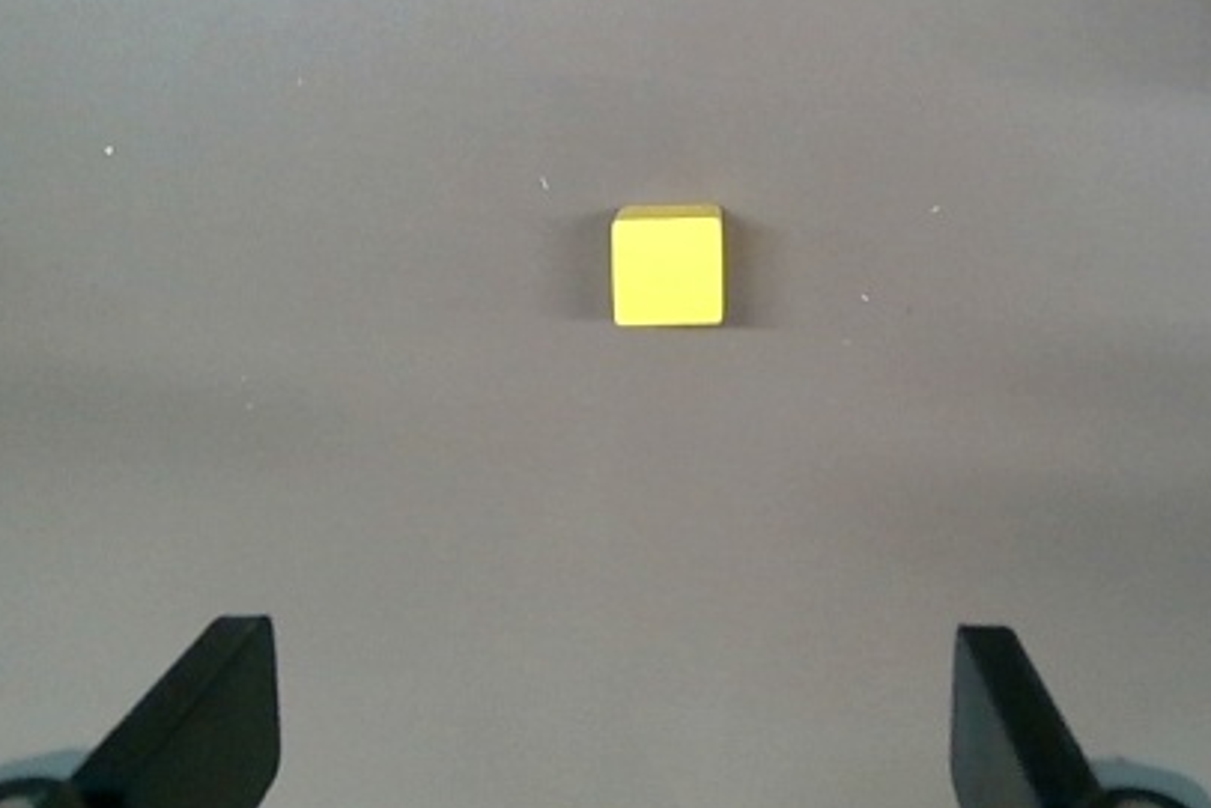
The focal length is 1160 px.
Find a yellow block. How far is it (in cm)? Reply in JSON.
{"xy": [666, 245], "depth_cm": 52.3}
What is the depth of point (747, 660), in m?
0.606
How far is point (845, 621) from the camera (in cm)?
60.0
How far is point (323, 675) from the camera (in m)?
0.619
